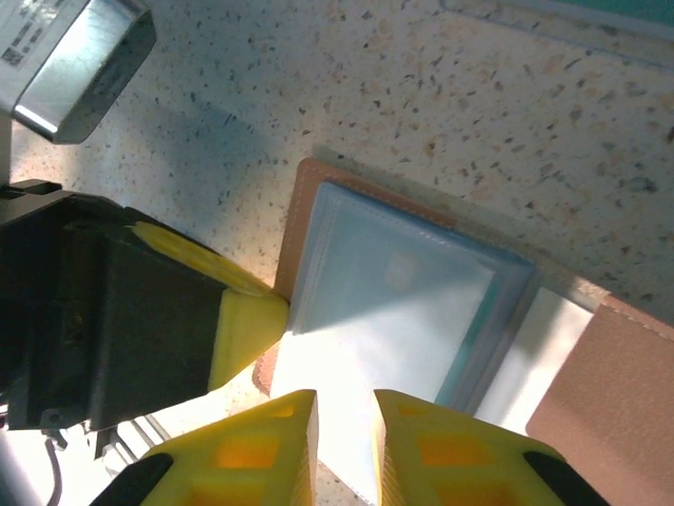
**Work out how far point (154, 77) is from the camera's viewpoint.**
Somewhere near 19.4 cm.

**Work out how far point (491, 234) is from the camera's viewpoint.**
Somewhere near 11.7 cm.

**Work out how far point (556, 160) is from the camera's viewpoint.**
Somewhere near 10.4 cm.

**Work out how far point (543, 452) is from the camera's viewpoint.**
Somewhere near 6.2 cm.

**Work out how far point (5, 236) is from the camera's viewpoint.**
Somewhere near 9.0 cm.

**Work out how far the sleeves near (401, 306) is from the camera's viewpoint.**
Somewhere near 12.1 cm.

